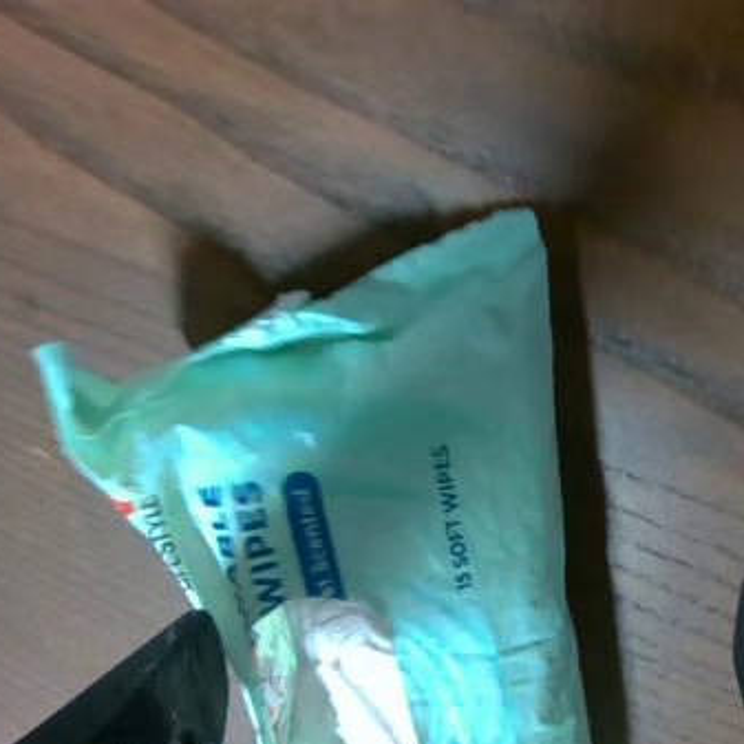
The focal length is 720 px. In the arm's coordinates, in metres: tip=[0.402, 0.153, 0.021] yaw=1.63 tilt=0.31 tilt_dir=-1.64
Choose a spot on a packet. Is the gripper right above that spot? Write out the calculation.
Packet: pixel (323, 460)
Where the gripper would land: (474, 616)
Gap right in the picture: about -0.020 m
Gap up in the picture: about 0.024 m
Picture right, in the arm's axes = (cos(yaw), sin(yaw)) = (cos(1.63), sin(1.63)) = (-0.059, 0.998)
Picture up, in the arm's axes = (-sin(yaw), cos(yaw)) = (-0.998, -0.059)
Move = gap right * picture right + gap up * picture up = -0.020 * (-0.059, 0.998) + 0.024 * (-0.998, -0.059) = (-0.023, -0.021) m
New position = tip + move = (0.402, 0.153) + (-0.023, -0.021) = (0.379, 0.132) m
Length of the move = sqrt((-0.023)^2 + (-0.021)^2) = 0.031 m
Lined up (within 0.02 m)? 0.031 >= 0.02, so no
